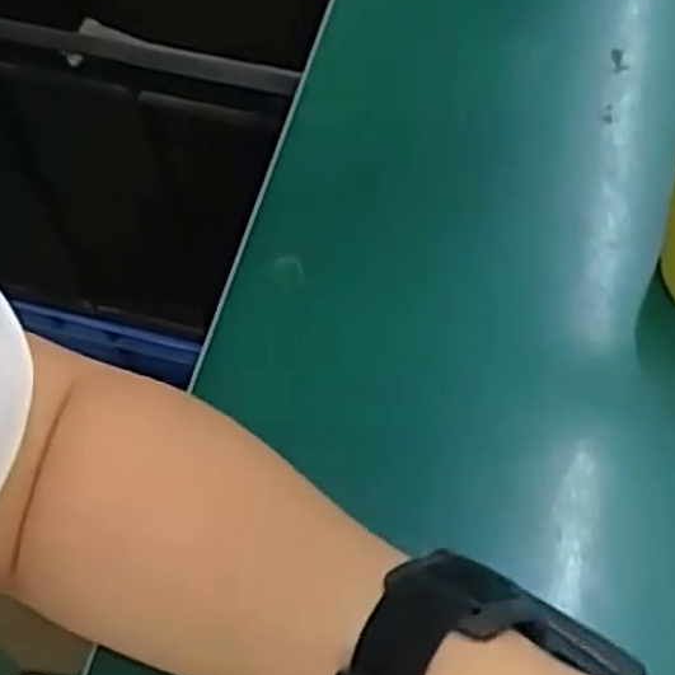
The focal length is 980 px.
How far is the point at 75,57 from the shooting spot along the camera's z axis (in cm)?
68.3

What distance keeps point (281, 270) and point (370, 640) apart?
2.379ft

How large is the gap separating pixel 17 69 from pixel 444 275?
40.5 cm

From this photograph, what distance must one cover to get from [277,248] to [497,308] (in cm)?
21.6

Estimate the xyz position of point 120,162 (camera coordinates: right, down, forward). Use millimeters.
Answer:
(-178, -144, 828)

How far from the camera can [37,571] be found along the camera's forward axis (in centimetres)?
32.4

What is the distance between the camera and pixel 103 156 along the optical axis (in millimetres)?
827

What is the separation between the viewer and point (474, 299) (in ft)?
3.011

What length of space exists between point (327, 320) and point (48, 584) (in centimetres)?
63.7

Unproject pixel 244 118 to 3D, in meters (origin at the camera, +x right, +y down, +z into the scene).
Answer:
(-0.064, -0.151, 0.696)

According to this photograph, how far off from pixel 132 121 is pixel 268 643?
1.874ft

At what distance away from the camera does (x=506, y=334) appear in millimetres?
924

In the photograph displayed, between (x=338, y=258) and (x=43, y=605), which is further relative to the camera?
(x=338, y=258)

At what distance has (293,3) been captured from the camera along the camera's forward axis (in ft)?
3.826

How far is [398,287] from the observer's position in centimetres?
92.8

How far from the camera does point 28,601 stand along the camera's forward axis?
1.075ft

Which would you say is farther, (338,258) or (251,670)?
(338,258)

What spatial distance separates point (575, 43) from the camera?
0.751m

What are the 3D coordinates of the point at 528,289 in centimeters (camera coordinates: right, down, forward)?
(17.5, -4.4, 89.1)

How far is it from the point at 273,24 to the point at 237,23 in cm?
7.6
